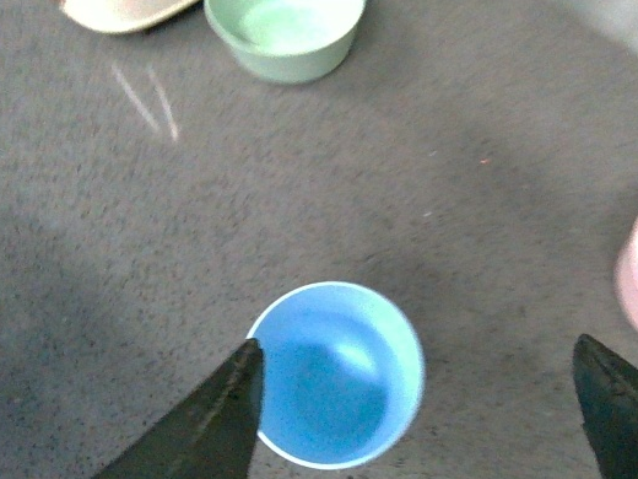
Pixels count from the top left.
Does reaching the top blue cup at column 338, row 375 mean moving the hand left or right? left
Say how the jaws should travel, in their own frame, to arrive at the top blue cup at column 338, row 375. 32 mm to the left, then 144 mm down, then 135 mm forward
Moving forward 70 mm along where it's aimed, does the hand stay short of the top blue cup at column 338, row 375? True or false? true
